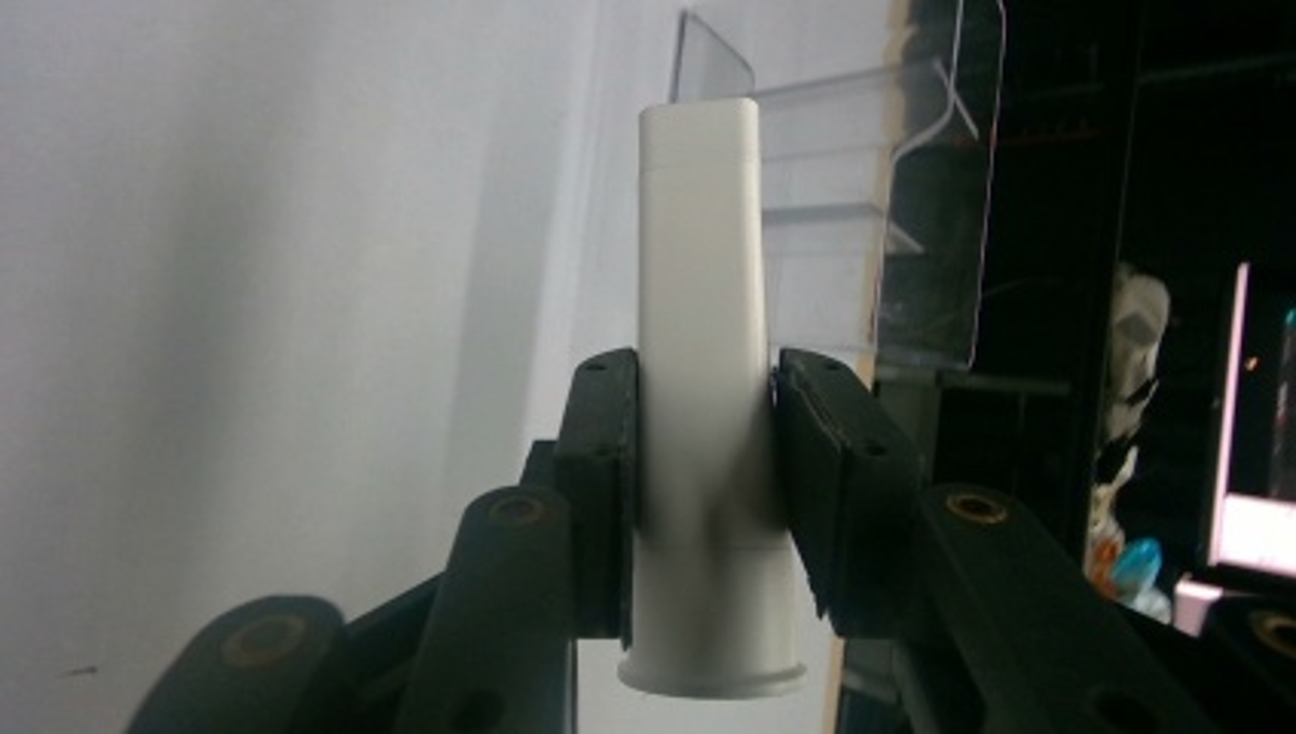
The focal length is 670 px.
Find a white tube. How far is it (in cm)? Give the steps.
Pixel: (713, 646)
Endpoints: (712, 102), (712, 695)
Span in pixels = 695 - 102 = 593 px
True span ≈ 7.8 cm
Depth = focal length · true span / span in pixels = 670 · 7.8 / 593 = 8.8 cm
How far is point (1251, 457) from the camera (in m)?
1.250
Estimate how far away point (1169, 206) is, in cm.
167.9
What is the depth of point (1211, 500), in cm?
129.7
